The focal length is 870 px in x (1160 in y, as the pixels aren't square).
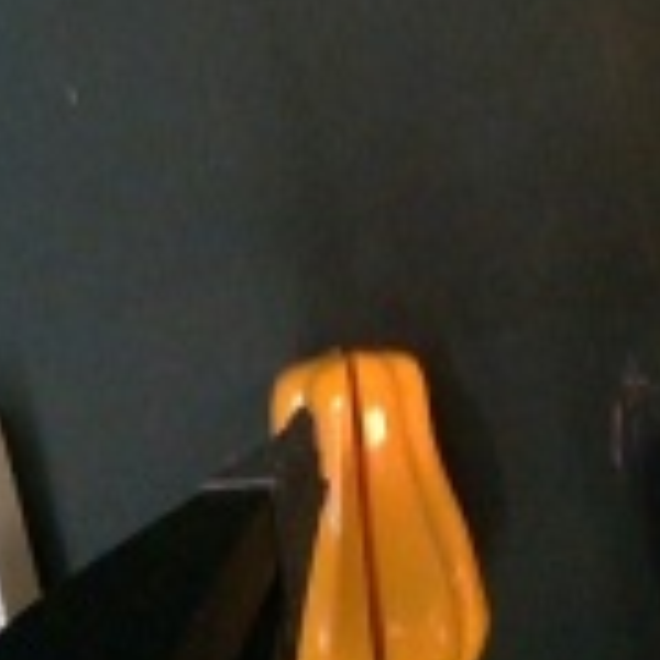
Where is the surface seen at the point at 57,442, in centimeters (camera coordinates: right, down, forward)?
(-6.2, 1.9, 20.9)

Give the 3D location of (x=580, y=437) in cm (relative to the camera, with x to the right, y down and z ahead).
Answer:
(5.9, 1.9, 20.0)

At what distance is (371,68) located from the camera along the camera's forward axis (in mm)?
192

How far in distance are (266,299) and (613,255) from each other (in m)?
0.081

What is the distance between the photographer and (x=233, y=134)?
196mm

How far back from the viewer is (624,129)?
19.1 cm

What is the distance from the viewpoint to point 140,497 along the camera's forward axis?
21.0 centimetres

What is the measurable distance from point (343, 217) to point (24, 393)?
79mm

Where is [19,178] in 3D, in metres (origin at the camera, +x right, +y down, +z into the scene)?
(-0.067, -0.025, 0.200)

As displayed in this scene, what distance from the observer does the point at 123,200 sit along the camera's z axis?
0.655 ft

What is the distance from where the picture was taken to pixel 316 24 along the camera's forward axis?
0.191 m

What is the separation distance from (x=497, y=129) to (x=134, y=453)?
0.101 meters

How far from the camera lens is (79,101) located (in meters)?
0.196

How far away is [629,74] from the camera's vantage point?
18.9cm

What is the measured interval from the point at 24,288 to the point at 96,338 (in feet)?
0.057

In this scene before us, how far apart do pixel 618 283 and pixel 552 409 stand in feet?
0.090

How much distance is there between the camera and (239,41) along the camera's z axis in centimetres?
19.2

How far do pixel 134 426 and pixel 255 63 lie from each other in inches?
2.70
